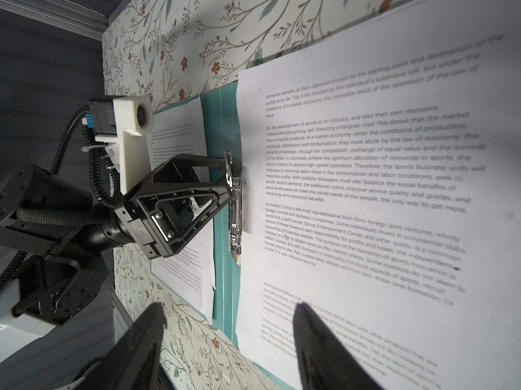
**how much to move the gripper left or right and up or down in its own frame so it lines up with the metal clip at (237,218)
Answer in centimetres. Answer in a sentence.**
Aligning the claw with the metal clip at (237,218) in the tool frame takes 1.2 cm right and 5.8 cm down.

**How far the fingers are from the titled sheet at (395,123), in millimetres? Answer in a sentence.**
Measured at the fingertips, my distance to the titled sheet at (395,123) is 154 mm.

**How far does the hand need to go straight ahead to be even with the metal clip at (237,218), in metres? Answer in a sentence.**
The approach depth from the fingertips to the metal clip at (237,218) is about 0.157 m.

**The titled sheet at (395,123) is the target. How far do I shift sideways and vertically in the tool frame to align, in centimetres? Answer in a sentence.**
To center the titled sheet at (395,123) on the tool axis, the gripper moves 11.3 cm right and 5.9 cm up.

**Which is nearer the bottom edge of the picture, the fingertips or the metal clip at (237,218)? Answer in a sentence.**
The fingertips are closer to the bottom edge than the metal clip at (237,218).

